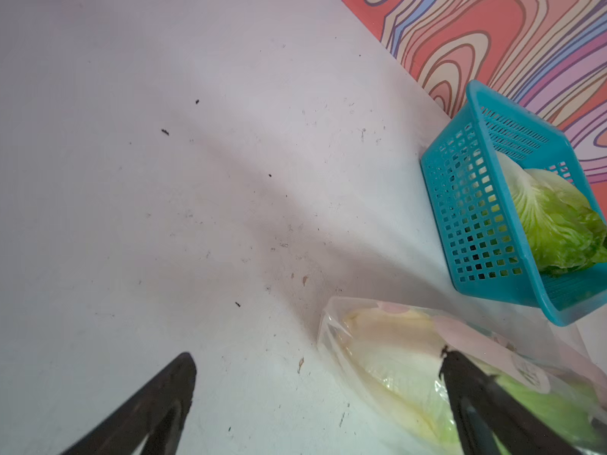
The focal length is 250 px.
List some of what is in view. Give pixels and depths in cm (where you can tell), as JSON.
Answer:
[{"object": "blue basket", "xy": [464, 204], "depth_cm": 29.7}, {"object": "bag", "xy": [386, 355]}]

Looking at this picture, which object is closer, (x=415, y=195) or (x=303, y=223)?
(x=303, y=223)

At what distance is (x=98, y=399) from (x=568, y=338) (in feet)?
2.211

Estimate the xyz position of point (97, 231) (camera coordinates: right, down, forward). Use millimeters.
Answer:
(-132, 2, 172)

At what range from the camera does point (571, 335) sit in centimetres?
44.9

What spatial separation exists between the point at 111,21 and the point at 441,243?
411 mm

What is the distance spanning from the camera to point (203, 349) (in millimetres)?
180

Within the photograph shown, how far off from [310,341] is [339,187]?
0.150m

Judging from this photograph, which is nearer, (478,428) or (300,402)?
(478,428)

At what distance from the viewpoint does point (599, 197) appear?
1.671 feet

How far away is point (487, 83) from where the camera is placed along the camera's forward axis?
17.18 inches

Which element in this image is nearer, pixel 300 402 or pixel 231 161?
pixel 300 402

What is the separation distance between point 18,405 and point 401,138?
0.425 m

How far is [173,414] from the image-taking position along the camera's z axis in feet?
0.284

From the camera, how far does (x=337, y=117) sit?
1.032 feet

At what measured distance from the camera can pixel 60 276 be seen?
0.518 feet

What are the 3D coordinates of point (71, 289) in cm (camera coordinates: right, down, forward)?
(-13.6, 3.4, 15.8)

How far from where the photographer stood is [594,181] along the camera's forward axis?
490 millimetres
